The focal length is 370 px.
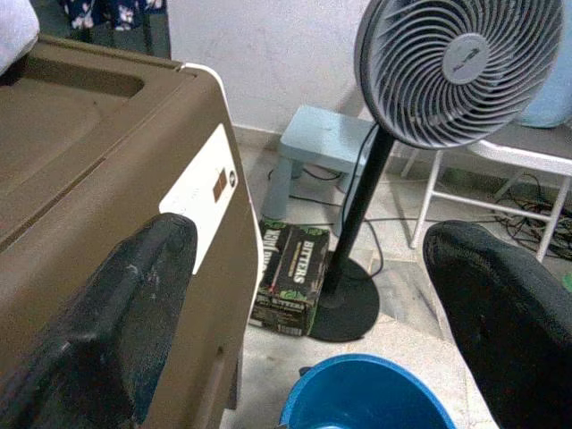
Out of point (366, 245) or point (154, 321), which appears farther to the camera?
point (366, 245)

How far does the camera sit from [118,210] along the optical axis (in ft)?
0.522

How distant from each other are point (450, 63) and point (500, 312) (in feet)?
1.577

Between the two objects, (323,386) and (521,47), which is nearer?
(521,47)

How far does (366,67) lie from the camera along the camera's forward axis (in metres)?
0.464

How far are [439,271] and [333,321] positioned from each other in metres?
0.865

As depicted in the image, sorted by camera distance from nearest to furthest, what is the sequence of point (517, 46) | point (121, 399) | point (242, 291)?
point (121, 399), point (242, 291), point (517, 46)

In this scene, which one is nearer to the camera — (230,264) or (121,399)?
(121,399)

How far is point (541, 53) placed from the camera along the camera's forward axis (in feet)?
1.555

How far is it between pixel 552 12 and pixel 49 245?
58.6cm

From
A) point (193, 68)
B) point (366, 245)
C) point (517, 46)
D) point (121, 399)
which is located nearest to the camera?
point (121, 399)

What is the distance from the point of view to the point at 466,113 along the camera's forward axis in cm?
50.9

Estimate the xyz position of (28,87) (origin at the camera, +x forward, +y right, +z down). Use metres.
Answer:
(0.232, -0.167, -0.083)

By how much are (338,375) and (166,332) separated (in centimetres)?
61.2

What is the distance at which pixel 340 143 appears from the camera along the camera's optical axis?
1.055 m

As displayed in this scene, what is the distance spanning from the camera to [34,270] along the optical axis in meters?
0.125

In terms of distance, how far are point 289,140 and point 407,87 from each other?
562mm

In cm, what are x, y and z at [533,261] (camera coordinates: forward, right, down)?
(7.0, 4.8, 0.9)

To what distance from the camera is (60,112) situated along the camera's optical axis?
0.216 metres

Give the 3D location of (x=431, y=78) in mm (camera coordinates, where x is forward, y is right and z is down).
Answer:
(480, 192, -185)

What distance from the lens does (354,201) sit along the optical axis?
792 millimetres

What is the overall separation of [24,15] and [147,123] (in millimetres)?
122

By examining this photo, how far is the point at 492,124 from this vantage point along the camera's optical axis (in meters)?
0.517
